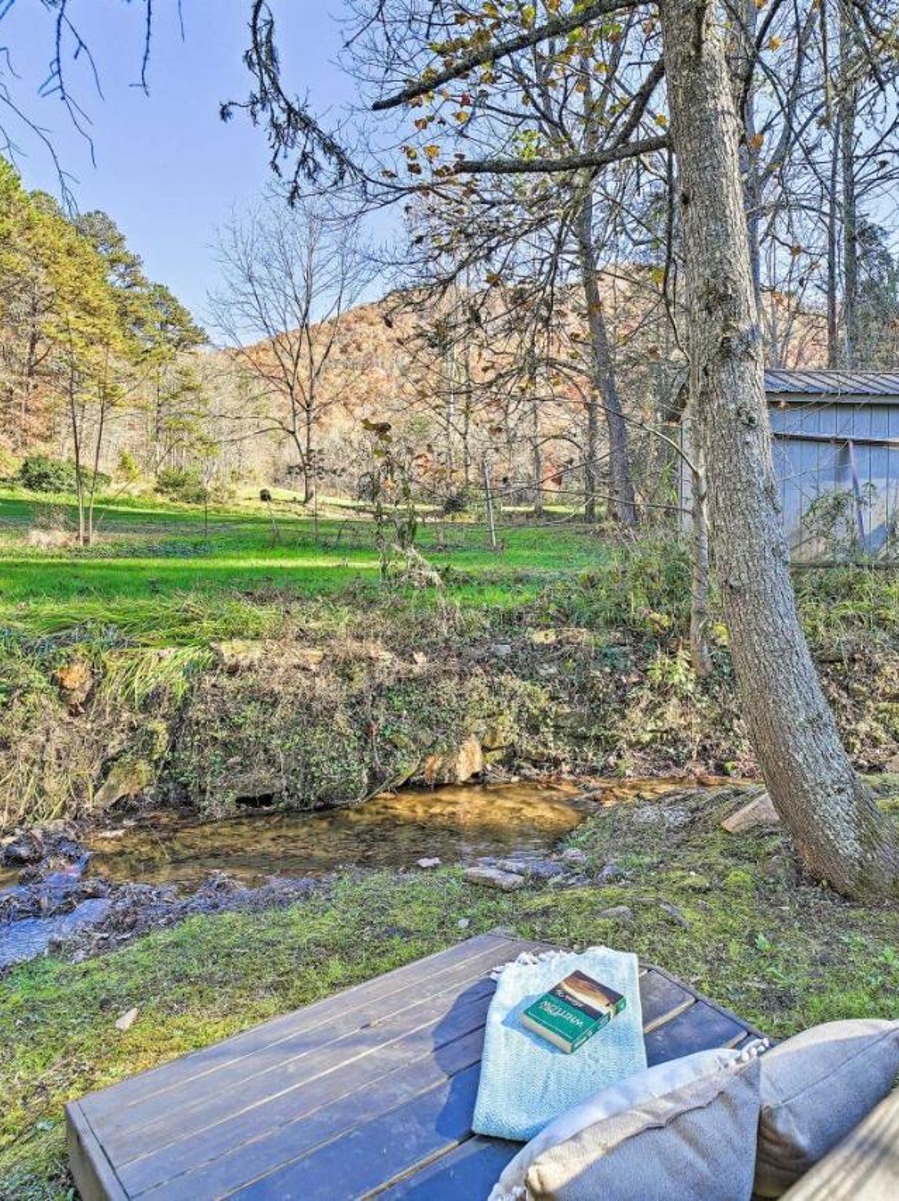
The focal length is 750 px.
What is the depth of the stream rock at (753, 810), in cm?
362.7
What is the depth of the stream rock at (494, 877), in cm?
353.4
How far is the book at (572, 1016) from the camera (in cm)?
145.7
